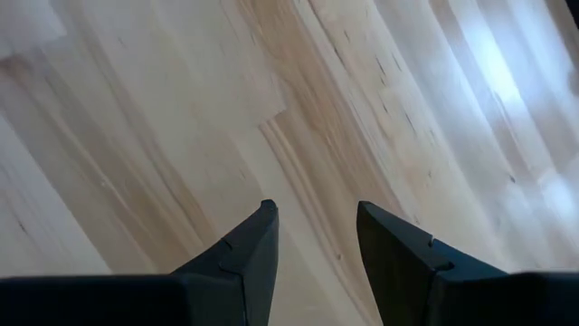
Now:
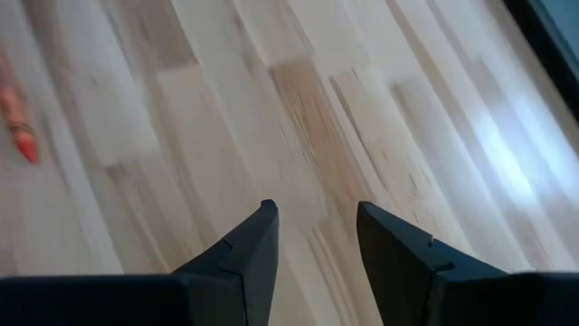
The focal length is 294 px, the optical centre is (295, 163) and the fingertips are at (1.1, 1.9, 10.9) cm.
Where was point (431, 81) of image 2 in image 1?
out of view
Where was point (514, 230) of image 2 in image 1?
[505, 150]
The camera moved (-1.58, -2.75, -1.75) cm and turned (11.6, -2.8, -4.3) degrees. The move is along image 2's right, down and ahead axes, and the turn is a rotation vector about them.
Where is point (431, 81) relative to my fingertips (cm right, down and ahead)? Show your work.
In image 1: out of view, so can't triangulate
Estimated depth ≈ 25.7 cm
Right of the camera = (x - centre x) * depth / focal length = (431 - 295) * 25.7 / 294 = 11.9 cm
Down from the camera = (y - centre y) * depth / focal length = (81 - 163) * 25.7 / 294 = -7.2 cm
From the fingertips = (right, down, depth) - fingertips = (11.9, -7.2, 25.7) - (1.1, 1.9, 10.9) = (10.8, -9.1, 14.8) cm
Is that point where the fingertips would close? no
